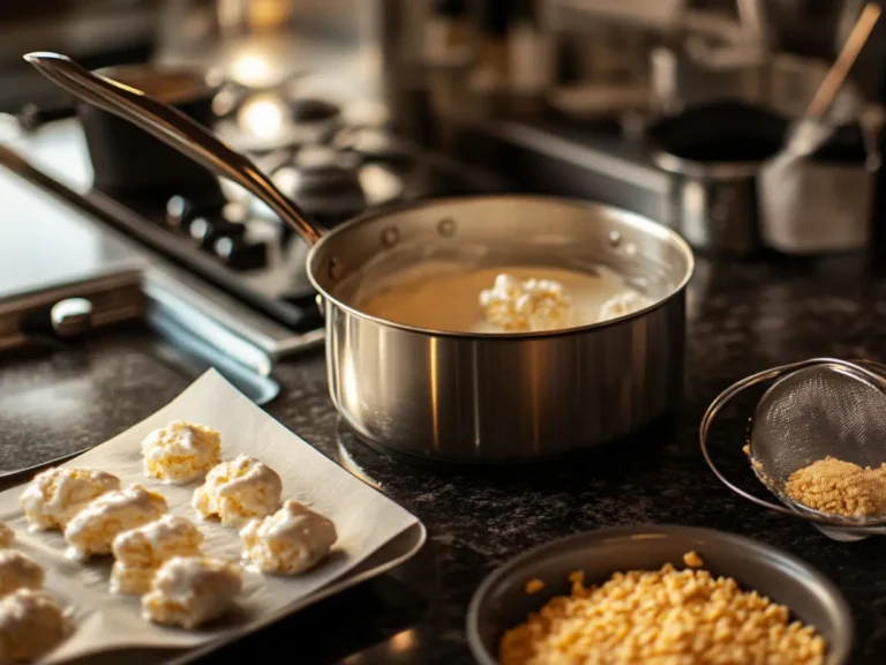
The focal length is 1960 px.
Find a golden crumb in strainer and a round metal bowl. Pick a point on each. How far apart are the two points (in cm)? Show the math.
Golden crumb in strainer: pixel (849, 486), depth ≈ 88.6 cm
Round metal bowl: pixel (654, 554), depth ≈ 84.2 cm
Offset in the image plane ≈ 9.3 cm
Depth offset = 88.6 − 84.2 = 4.4 cm
Total distance = √(offset in the image plane² + depth offset²) = √(9.3² + 4.4²) = 10.3 cm
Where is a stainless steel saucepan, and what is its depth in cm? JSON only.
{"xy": [464, 366], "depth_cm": 88.4}
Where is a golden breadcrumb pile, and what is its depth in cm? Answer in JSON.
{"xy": [660, 624], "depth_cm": 80.7}
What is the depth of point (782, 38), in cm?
139.3
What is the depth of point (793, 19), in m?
1.383
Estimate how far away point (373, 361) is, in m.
0.906
